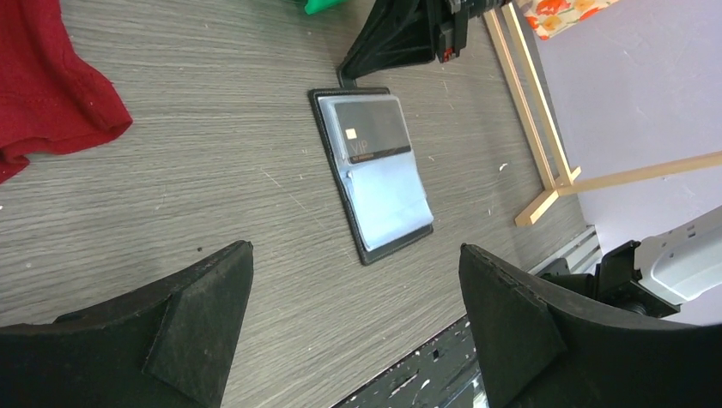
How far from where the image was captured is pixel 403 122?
39.1 centimetres

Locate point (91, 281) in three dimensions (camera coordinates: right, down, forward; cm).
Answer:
(-14.2, 4.1, 19.3)

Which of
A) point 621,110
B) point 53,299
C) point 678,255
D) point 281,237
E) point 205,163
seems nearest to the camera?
point 53,299

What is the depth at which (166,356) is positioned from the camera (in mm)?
84

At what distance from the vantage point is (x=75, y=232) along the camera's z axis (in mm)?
192

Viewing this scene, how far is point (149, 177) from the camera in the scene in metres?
0.221

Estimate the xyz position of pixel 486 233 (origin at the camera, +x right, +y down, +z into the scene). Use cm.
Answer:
(15.6, 3.7, 46.2)

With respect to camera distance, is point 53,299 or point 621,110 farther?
point 621,110

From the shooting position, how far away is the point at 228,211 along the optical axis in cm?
25.0

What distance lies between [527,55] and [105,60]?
545mm

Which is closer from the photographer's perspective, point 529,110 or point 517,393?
point 517,393

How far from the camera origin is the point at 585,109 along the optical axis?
0.713m

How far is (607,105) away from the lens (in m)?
0.688

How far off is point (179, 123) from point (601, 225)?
0.790 meters

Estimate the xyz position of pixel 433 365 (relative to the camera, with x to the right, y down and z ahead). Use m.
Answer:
(0.070, 0.155, 0.353)

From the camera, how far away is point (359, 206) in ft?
1.062

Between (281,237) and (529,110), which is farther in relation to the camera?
(529,110)

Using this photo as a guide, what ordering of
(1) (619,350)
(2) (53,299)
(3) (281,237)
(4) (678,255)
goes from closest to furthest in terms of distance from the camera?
(1) (619,350) → (2) (53,299) → (3) (281,237) → (4) (678,255)

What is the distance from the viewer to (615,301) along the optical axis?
425 mm

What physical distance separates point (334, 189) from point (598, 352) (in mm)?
262

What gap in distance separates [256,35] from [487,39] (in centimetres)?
41.3

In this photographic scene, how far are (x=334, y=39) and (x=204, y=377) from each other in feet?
1.046
